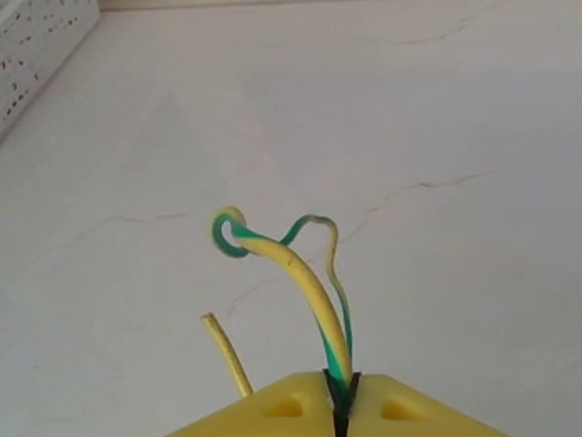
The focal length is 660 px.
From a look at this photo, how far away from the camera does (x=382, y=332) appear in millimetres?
400

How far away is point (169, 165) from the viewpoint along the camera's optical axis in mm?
563

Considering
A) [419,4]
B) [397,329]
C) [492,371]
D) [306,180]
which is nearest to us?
[492,371]

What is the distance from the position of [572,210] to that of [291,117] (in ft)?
0.80

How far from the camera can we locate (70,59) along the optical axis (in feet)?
2.41

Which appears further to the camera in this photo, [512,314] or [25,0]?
[25,0]

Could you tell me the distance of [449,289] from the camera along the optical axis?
15.91 inches

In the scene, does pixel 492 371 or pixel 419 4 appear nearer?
pixel 492 371

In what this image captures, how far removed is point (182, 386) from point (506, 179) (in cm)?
25.3

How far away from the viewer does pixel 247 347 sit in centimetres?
42.4

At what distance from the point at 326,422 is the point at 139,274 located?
0.43m

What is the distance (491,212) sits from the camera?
428mm

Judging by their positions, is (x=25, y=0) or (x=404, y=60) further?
(x=25, y=0)

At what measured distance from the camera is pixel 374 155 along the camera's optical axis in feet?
1.62

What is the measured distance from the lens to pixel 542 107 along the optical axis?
0.47m

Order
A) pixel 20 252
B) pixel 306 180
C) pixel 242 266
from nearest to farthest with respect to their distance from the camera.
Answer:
pixel 242 266 → pixel 306 180 → pixel 20 252

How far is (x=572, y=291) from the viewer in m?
0.38

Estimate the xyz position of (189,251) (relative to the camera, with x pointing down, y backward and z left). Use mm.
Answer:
(24, -493, 74)

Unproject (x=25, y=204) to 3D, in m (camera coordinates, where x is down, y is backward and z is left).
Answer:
(-0.013, -0.591, 0.232)

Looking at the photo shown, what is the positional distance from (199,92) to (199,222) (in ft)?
0.54

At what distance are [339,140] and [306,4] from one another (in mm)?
217

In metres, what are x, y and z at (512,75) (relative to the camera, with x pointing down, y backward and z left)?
(-0.113, -0.502, -0.176)

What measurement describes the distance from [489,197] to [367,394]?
37.5 centimetres
